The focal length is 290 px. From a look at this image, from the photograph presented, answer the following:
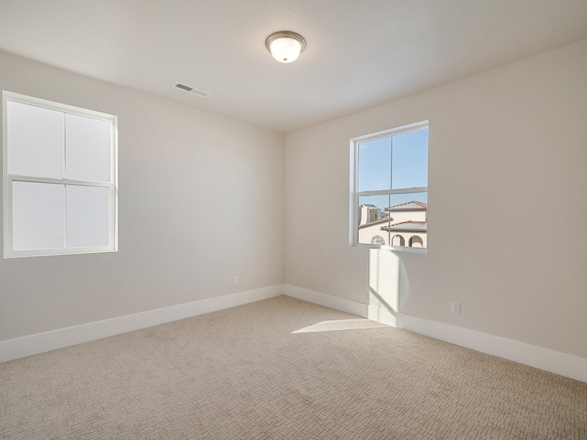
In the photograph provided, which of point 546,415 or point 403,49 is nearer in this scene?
point 546,415

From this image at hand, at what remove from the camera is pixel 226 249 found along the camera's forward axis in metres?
4.34

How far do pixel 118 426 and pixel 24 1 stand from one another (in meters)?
2.98

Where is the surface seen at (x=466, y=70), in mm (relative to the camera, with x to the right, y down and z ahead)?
(1733, -1502, 2897)

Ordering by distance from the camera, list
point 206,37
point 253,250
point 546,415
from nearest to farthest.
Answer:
point 546,415, point 206,37, point 253,250

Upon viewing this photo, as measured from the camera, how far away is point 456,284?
310cm

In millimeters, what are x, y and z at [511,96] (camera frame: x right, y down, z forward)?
(2086, -1180, 2770)

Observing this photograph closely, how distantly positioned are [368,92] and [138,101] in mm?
2772

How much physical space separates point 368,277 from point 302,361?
1.63m

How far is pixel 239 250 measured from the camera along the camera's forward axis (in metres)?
4.51

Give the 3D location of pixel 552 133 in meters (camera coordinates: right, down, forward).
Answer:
(2.29, -0.76, 2.56)

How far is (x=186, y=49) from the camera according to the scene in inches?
102

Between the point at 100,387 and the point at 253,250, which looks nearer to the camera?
the point at 100,387

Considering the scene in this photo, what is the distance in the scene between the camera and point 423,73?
295cm

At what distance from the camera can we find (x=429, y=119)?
3322 millimetres

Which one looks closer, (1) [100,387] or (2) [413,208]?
(1) [100,387]

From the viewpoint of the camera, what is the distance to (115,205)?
3333 mm

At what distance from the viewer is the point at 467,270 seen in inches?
119

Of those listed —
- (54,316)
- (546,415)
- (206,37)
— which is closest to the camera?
(546,415)

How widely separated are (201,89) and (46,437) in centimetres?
335

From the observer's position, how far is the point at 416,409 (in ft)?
6.63

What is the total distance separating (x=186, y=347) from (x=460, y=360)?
2698mm

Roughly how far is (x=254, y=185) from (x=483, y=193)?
3159 millimetres
